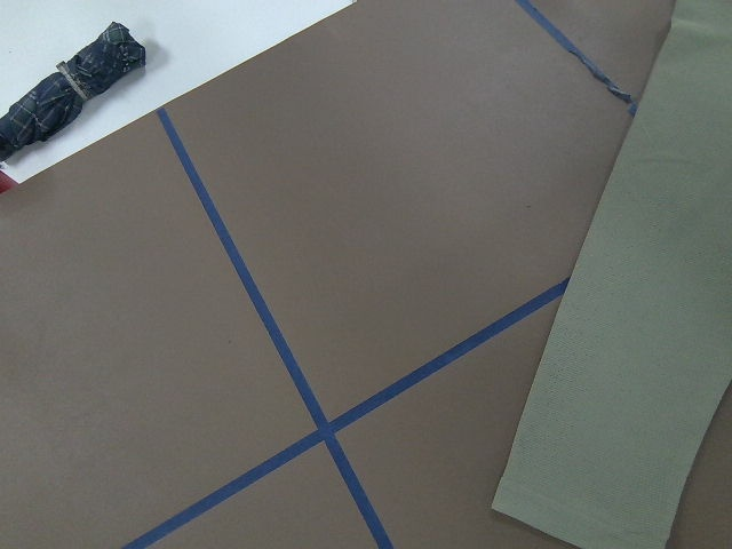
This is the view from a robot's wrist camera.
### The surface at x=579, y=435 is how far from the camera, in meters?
About 0.413 m.

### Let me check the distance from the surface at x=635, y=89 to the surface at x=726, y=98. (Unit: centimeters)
Straight line: 8.3 cm.

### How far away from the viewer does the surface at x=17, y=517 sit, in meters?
I'd estimate 0.445 m.

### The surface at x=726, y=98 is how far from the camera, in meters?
I'd estimate 0.504 m.

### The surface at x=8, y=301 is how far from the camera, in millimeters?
About 522 mm from the camera.

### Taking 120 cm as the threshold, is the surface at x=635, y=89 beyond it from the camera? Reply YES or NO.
NO

